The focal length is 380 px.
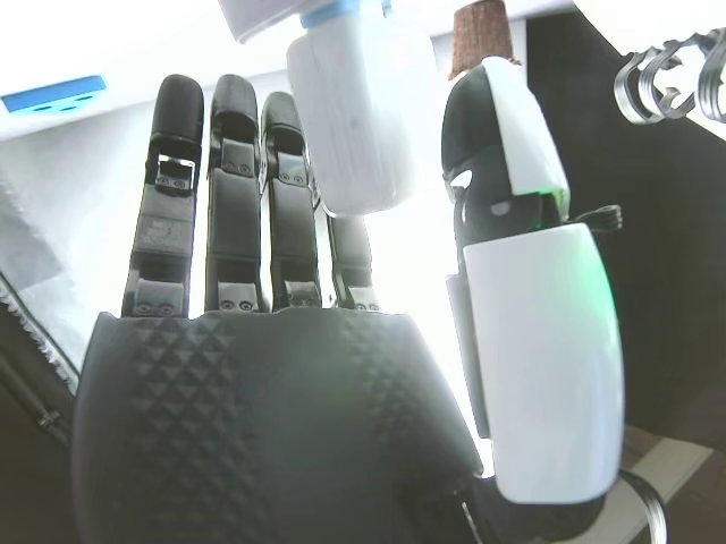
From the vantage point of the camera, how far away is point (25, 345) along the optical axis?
41.9 centimetres

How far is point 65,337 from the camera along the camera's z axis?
1.343 feet

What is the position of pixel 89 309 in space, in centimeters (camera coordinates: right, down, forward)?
(-31.9, 1.2, 41.5)

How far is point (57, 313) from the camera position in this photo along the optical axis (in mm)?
398

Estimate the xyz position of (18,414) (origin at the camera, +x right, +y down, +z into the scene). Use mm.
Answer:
(-444, 144, 453)

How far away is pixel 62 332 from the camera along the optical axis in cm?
40.7

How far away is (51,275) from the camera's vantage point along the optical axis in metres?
0.385

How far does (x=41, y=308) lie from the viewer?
1.277ft

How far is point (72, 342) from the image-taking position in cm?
41.5

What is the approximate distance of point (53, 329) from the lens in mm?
401

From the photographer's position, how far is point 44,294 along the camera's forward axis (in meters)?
0.386
